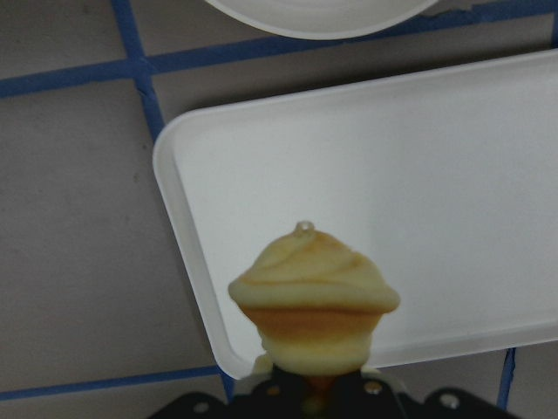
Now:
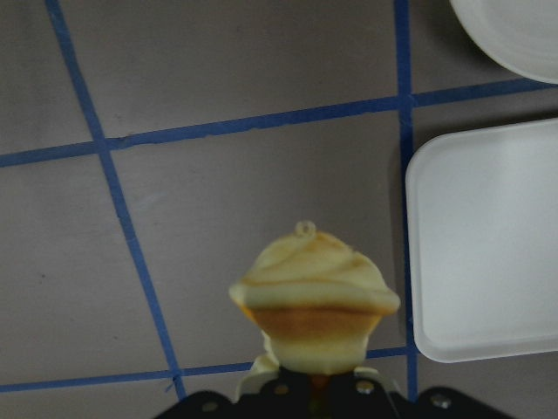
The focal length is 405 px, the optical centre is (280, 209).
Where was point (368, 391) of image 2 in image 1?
on the gripper
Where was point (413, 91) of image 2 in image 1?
[146, 52]
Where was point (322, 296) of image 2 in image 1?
moved
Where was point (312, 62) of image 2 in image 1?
[1, 15]
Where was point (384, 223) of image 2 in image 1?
[152, 222]
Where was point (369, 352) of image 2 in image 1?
[175, 371]
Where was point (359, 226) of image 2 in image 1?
[122, 227]
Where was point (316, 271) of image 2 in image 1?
moved
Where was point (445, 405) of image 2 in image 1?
on the gripper
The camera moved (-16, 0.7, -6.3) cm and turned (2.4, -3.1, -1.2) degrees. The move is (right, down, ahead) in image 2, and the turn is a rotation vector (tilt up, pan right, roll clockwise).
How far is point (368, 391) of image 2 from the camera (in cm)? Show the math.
In image 1: it moves with the camera, so can't triangulate
Estimated depth ≈ 11.1 cm
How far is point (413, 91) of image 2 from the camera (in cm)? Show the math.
In image 1: (146, 52)
Lens distortion: small
Corrected for the turn = (146, 52) rotated by (-2.4, 3.1, 1.2) degrees = (175, 71)
Shift in x = 175 - 413 = -238 px
Pixels from centre = 175 - 280 = -105 px
Depth = (focal length * move right - pixels from centre * move ahead) / shift = (405 * (-16) - (-105) * (-6.3)) / (-238) = (-6480 - 661.5) / (-238) = -7141.5 / (-238) = 30.0 cm
